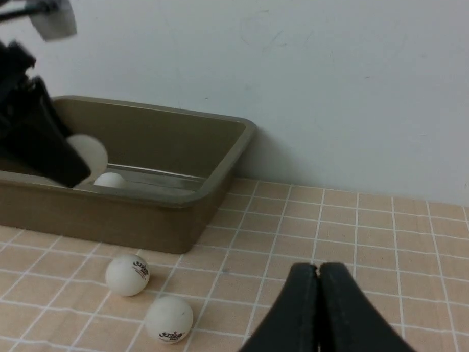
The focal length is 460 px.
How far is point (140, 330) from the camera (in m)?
0.424
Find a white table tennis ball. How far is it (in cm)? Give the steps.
Location: (169, 315)
Endpoints: (148, 308), (190, 329)
Span in pixels = √((190 - 148)² + (329 - 308)²) = 47 px
Physical span ≈ 4.0 cm
Depth = focal length × physical span / span in pixels = 460 × 4.0 / 47 = 39.1 cm
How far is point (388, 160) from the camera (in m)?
0.637
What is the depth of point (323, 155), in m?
0.649
